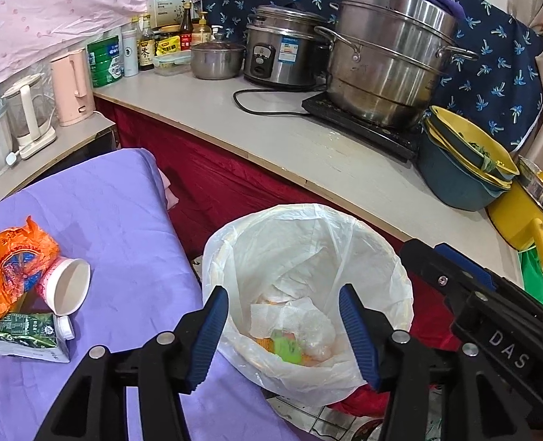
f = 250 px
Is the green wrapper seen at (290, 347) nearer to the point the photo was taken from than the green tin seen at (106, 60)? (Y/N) Y
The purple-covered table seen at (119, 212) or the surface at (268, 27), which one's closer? the purple-covered table seen at (119, 212)
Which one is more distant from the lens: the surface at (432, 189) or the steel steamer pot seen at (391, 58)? the surface at (432, 189)
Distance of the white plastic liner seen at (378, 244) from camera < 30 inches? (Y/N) Y
